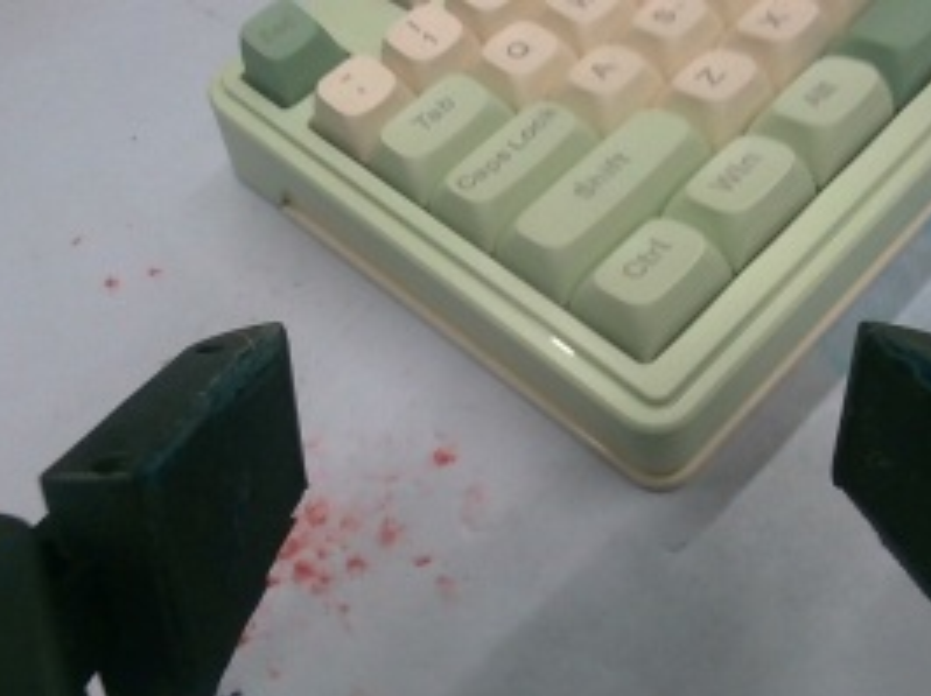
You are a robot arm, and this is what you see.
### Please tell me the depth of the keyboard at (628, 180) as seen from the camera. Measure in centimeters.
Roughly 13.3cm from the viewpoint.

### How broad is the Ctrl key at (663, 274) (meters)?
0.023m wide.

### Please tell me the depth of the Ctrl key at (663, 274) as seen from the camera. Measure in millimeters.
122mm, roughly.

